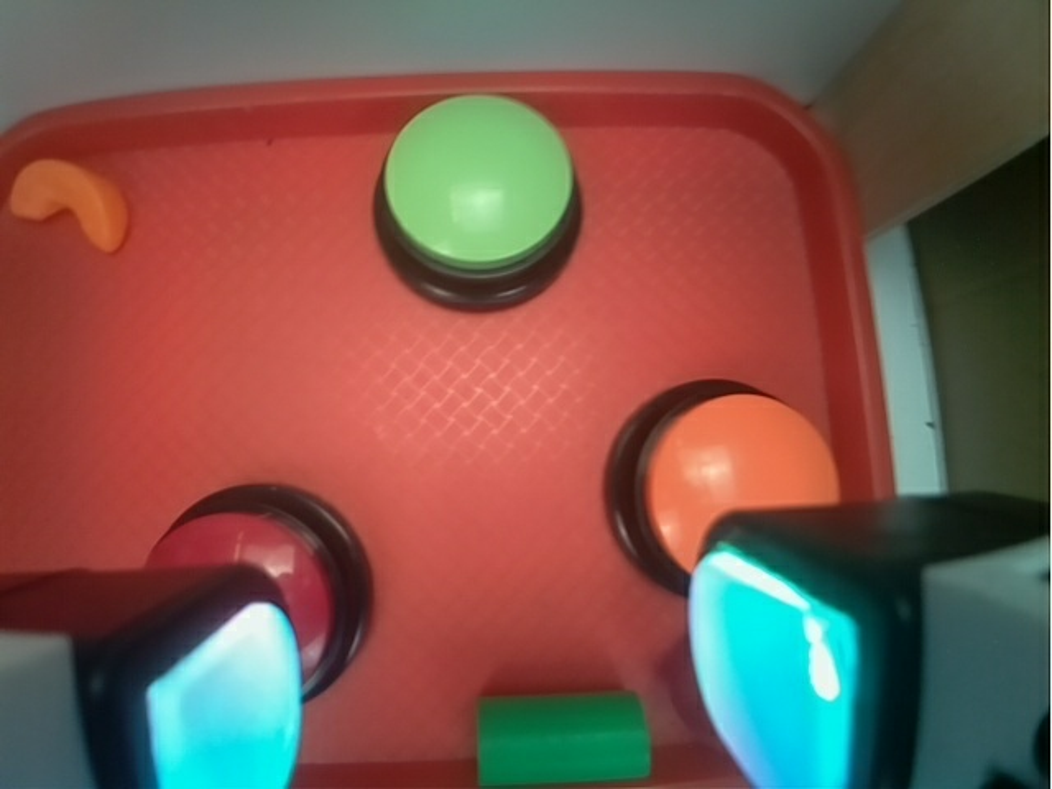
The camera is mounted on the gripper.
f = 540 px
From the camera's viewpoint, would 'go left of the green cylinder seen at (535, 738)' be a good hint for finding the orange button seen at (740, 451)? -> No.
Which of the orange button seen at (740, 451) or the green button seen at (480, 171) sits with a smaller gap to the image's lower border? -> The orange button.
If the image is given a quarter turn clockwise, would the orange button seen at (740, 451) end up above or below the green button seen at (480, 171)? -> Below.
